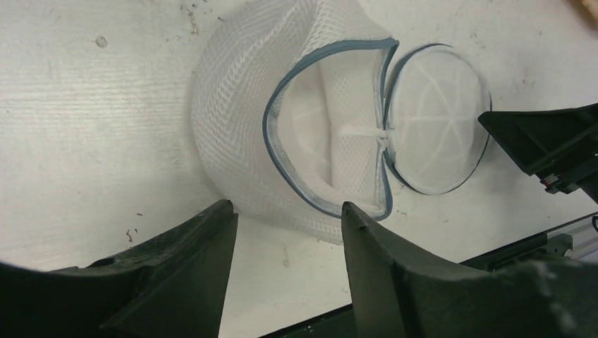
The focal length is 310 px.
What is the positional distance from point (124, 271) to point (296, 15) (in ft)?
0.569

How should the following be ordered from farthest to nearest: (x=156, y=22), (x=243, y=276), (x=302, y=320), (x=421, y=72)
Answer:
(x=421, y=72), (x=302, y=320), (x=243, y=276), (x=156, y=22)

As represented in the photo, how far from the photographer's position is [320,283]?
0.283 m

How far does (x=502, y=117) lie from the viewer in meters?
0.310

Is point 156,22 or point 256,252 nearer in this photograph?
point 156,22

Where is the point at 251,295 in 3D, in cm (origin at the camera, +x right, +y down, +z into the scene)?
(-3.8, 10.2, 25.4)

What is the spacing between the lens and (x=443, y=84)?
0.330 m

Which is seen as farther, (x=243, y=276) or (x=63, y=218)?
(x=243, y=276)

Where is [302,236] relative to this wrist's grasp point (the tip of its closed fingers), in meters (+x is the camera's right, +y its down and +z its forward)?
(0.009, 0.039, 0.122)

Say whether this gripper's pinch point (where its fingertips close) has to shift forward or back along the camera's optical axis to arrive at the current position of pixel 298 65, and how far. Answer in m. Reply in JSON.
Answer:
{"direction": "forward", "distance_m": 0.025}

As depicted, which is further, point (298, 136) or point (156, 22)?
point (298, 136)

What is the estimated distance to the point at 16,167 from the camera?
0.183 metres

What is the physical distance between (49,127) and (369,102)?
0.765 ft

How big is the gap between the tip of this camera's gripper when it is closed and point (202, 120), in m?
0.084

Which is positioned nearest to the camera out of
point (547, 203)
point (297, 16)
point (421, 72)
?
point (297, 16)

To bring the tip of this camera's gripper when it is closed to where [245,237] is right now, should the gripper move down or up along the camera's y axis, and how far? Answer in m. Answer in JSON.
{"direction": "down", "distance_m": 0.036}

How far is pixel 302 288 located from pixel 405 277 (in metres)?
0.230

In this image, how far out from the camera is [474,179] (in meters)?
0.369

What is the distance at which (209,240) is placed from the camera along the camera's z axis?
0.105 meters

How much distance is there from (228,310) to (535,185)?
0.447 m

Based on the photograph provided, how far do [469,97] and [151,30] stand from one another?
33.1 cm

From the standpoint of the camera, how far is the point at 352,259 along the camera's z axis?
11.5 cm

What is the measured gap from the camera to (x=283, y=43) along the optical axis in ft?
0.612

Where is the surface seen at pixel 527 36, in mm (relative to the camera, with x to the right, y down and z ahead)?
(304, -180, 398)

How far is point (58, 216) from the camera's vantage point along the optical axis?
19.3cm

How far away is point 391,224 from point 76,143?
278mm

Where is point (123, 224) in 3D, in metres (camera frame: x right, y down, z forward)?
(-0.120, 0.036, 0.210)
